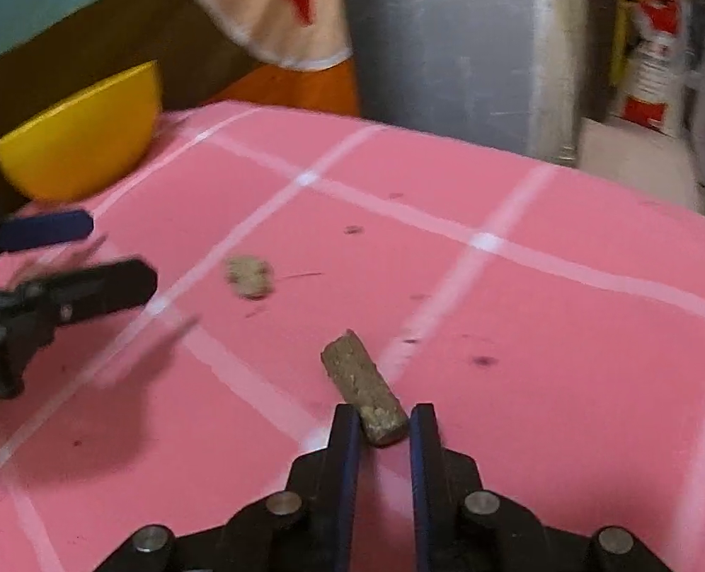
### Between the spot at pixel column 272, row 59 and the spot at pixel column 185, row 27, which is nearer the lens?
The spot at pixel column 185, row 27.

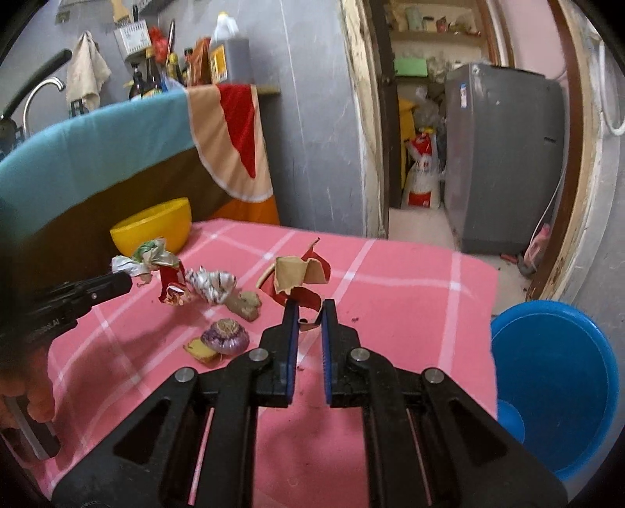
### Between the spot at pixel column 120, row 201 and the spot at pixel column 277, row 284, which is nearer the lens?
The spot at pixel column 277, row 284.

